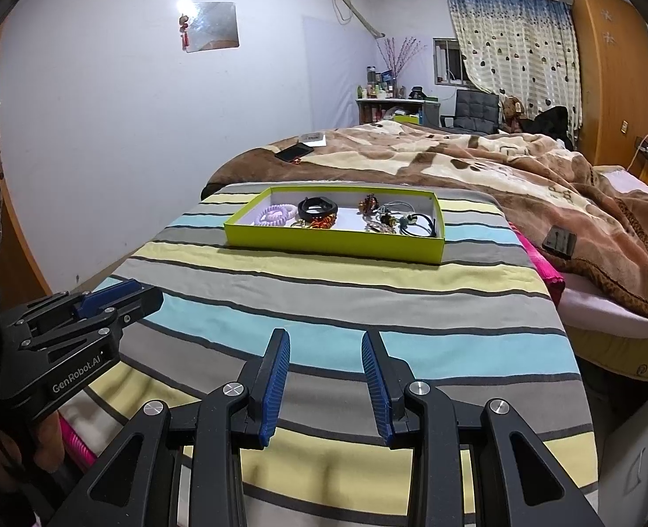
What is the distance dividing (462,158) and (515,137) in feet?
1.827

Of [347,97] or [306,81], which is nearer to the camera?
[306,81]

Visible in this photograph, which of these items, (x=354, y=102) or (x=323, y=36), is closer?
(x=323, y=36)

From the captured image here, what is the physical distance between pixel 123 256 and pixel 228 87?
1.253m

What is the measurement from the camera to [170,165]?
135.3 centimetres

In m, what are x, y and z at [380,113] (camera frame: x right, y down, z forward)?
(0.583, -1.547, 2.450)

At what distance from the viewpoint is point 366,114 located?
98.85 inches

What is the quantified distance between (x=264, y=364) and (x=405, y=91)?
3.077 meters

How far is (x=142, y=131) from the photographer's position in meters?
1.138

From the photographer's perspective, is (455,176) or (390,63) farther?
(390,63)

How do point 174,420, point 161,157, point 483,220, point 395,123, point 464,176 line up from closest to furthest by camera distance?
1. point 174,420
2. point 483,220
3. point 464,176
4. point 161,157
5. point 395,123

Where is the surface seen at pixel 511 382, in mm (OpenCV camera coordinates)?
(142, 89, 154)

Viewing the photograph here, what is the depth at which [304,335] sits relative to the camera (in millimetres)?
223

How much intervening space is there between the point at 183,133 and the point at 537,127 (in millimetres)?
2630

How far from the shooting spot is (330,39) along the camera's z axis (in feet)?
6.042

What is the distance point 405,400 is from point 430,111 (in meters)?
2.723

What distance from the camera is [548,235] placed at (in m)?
0.466

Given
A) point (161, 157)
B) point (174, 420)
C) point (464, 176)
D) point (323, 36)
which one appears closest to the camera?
point (174, 420)

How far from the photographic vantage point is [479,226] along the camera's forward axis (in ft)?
1.133

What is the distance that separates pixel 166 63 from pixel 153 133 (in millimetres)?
446

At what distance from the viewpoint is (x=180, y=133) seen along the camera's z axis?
4.338 feet

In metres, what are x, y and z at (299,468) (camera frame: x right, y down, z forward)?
(-0.015, 0.121, 0.127)

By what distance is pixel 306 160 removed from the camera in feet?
3.157
